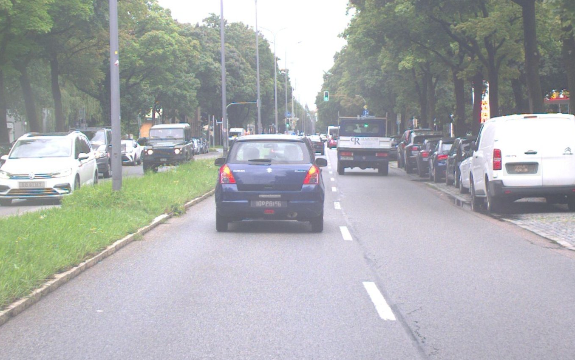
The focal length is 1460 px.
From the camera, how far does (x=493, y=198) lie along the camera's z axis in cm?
3137

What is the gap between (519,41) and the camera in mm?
52307

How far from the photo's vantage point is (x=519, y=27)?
49.3m

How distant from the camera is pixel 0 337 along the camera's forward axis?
10813 millimetres

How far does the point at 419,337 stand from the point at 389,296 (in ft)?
8.74

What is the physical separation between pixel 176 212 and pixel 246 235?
4.31m

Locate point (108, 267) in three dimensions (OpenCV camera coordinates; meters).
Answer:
(-2.01, 0.98, 16.38)

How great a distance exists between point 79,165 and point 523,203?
1057 centimetres

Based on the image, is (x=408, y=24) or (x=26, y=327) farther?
(x=408, y=24)

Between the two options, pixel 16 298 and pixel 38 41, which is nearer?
pixel 16 298

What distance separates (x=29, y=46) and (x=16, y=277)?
157 feet

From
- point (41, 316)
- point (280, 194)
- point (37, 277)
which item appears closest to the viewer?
point (41, 316)

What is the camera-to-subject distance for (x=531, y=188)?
28215mm

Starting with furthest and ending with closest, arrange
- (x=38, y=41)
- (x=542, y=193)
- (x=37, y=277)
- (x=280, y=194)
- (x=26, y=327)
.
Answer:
(x=38, y=41), (x=542, y=193), (x=280, y=194), (x=37, y=277), (x=26, y=327)

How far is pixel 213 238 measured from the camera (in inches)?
835

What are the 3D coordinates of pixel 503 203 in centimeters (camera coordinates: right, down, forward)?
(430, 45, 2904)

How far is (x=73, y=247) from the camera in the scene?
15619 mm

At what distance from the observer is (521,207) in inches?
1146

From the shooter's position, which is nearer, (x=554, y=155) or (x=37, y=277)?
(x=37, y=277)

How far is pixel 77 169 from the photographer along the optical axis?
33.4 m

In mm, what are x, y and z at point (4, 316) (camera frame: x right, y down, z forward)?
(-2173, 1040, 11175)

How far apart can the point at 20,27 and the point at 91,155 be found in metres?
23.3

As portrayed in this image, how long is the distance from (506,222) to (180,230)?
22.7 feet
